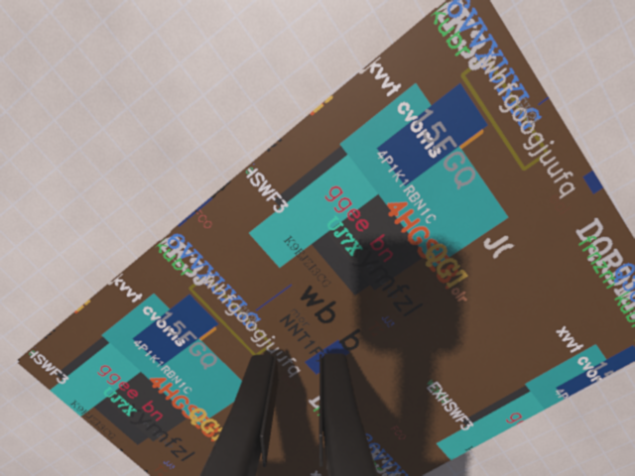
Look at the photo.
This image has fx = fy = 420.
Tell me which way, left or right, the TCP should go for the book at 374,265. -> right
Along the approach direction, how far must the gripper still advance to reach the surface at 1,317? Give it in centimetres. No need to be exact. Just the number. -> 3
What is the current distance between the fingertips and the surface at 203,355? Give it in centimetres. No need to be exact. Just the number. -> 4
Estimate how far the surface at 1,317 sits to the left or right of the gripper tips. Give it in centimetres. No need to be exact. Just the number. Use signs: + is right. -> -13
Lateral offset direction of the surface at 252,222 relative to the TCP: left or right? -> left
